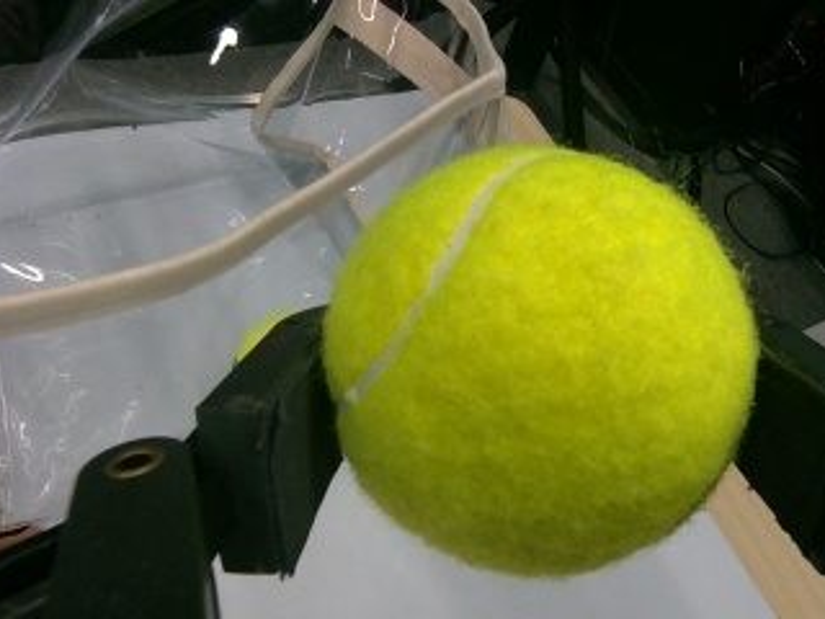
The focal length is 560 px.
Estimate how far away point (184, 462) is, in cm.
6.3
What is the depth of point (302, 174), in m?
0.411
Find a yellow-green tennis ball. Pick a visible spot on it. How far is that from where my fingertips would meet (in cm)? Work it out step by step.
Where the fingertips would meet: pixel (525, 341), depth ≈ 11.2 cm
Yellow-green tennis ball: pixel (540, 352), depth ≈ 6.4 cm
Ahead = object depth − fingertip depth = 6.4 − 11.2 = -4.8 cm
Right of the fingertips ≈ -0.2 cm
Down from the fingertips ≈ -0.2 cm
Straight-line distance = √(ahead² + right² + down²) = √((-4.8)² + (-0.2)² + (-0.2)²) = 4.8 cm
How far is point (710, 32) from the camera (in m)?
1.325
